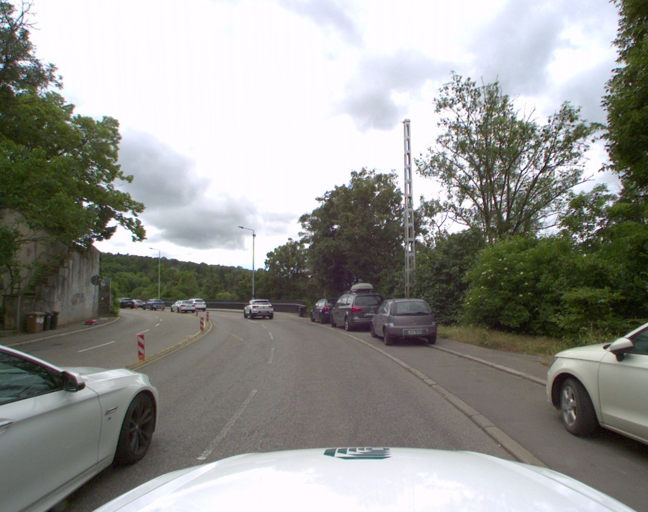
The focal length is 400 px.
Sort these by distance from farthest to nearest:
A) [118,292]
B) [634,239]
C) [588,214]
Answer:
1. [118,292]
2. [588,214]
3. [634,239]

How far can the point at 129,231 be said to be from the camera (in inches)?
1182

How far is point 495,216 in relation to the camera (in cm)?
2160

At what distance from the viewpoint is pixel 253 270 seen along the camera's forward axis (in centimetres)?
5194

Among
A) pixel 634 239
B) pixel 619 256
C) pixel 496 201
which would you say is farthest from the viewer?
pixel 496 201

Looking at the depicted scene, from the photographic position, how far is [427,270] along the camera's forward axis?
1687 cm

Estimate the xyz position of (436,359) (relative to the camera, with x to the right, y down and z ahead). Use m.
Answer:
(2.64, 2.38, 9.03)

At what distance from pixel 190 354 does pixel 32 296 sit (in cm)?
1509

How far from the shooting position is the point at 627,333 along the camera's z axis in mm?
3455

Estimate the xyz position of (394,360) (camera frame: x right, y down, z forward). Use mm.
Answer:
(1704, 2444, 9242)

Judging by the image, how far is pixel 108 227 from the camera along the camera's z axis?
3267 centimetres

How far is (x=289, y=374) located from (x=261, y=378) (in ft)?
1.87

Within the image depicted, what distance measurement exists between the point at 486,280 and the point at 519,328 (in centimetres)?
209

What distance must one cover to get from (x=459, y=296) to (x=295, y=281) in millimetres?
37672

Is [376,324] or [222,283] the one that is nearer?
[376,324]

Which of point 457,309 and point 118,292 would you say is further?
point 118,292

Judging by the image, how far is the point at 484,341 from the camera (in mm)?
11197

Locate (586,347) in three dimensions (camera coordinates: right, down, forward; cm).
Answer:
(271, 92, 389)

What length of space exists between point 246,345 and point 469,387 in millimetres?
9108

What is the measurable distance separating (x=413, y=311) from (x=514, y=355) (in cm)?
362

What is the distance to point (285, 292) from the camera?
5104cm

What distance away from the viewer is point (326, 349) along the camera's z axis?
38.6ft

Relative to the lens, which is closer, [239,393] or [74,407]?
[74,407]
